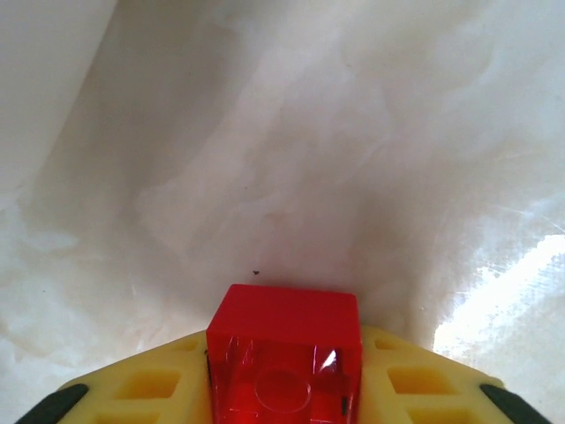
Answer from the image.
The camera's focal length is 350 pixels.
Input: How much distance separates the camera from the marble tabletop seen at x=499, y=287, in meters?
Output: That's 0.082 meters.
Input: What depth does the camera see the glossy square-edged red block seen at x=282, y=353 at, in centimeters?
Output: The glossy square-edged red block seen at x=282, y=353 sits about 7.5 centimeters away.
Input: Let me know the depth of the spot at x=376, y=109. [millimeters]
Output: About 75 millimeters.
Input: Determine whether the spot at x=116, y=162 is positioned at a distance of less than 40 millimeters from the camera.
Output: no
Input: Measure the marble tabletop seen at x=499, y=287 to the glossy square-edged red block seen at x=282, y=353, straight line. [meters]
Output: The distance is about 0.053 meters.
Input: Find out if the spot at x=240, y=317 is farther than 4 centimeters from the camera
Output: yes
